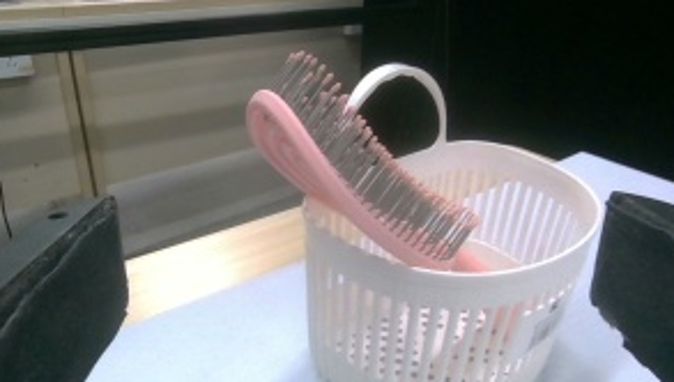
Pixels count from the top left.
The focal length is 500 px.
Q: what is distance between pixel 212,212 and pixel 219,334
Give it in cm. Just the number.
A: 140.2
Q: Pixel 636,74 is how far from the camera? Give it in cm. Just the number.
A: 116.0
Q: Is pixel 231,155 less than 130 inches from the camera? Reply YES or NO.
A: YES.
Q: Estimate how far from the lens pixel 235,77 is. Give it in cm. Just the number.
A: 151.2
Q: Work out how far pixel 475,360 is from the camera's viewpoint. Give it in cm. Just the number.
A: 22.6
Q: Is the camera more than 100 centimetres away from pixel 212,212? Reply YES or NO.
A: YES.
